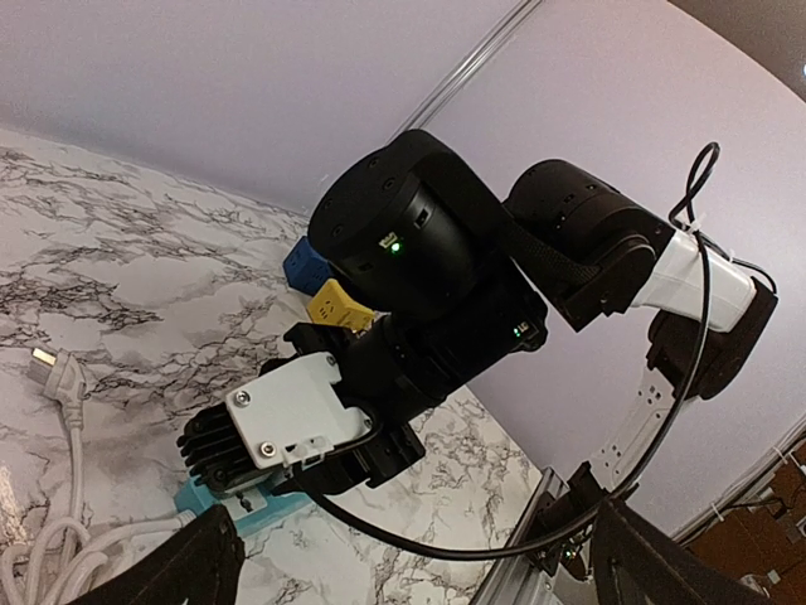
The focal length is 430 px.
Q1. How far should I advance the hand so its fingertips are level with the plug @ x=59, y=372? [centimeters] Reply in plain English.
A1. Moving straight along its axis, the tool tip reaches the level of the plug @ x=59, y=372 after 10.9cm.

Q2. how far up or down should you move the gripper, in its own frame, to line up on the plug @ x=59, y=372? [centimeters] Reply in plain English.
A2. The TCP, moving up or down in the end effector's frame to center on the plug @ x=59, y=372, needs to go 3.5cm down.

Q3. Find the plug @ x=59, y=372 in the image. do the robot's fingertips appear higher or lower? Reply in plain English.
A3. In the image, the robot's fingertips appear lower than the plug @ x=59, y=372.

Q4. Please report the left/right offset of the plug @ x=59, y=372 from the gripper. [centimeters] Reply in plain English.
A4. The left/right gap between the gripper fingers and the plug @ x=59, y=372 measures 22.7cm to the left.

